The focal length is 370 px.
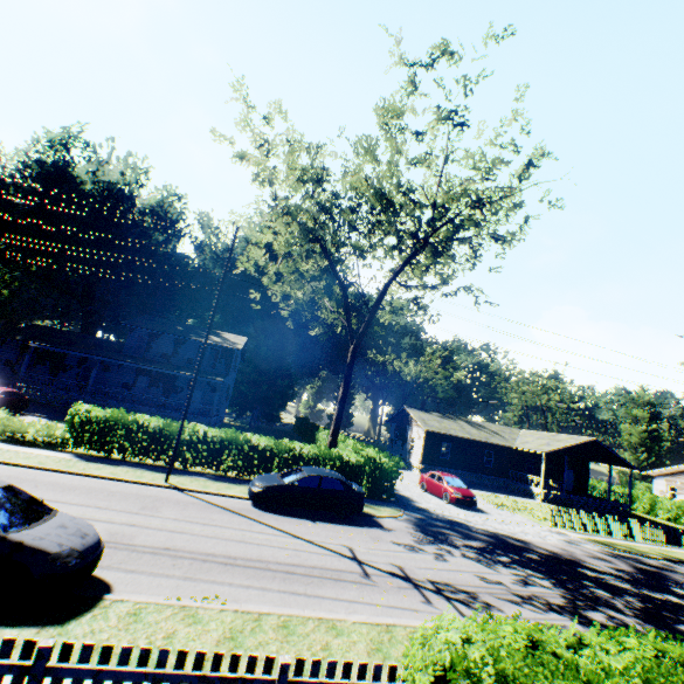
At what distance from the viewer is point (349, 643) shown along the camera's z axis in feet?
23.3

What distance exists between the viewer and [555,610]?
1069 cm

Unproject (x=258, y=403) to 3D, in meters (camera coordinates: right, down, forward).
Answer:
(-11.93, 8.93, 54.48)

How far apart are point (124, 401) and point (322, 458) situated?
2272cm

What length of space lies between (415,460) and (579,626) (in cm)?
2934

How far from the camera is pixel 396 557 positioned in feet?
41.2

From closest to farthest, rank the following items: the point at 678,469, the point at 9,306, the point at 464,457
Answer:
1. the point at 464,457
2. the point at 678,469
3. the point at 9,306

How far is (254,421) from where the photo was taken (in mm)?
56999

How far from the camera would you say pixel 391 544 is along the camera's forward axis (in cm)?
1379

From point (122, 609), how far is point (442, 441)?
116 ft

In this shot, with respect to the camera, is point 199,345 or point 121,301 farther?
point 121,301

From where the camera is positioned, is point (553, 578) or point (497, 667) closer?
point (497, 667)

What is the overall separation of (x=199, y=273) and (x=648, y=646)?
64813 mm

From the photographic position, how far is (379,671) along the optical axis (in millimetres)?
4704

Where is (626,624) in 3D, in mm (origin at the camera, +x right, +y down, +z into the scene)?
(8023, 7981, 10654)

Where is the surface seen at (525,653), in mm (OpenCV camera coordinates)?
(2348, 3970, 4856)

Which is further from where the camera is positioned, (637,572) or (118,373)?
(118,373)

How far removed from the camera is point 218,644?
6.40 meters

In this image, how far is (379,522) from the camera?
54.4 feet

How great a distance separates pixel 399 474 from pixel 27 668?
19.1 metres

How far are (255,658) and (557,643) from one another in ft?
12.9

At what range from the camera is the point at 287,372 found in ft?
186

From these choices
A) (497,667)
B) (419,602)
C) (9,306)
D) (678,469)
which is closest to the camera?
(497,667)
